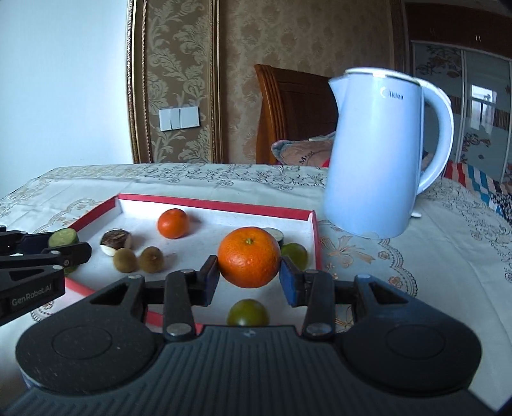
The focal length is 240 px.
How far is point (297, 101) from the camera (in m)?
1.222
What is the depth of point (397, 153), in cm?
26.9
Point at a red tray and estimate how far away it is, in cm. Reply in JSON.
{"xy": [221, 205], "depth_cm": 33.7}
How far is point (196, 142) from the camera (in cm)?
103.4
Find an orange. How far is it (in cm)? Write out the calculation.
Pixel: (249, 257)
Edges: (217, 257), (280, 257)
Span in pixels = 280 − 217 = 63 px
Physical span ≈ 3.7 cm
Depth = focal length × physical span / span in pixels = 240 × 3.7 / 63 = 14.1 cm
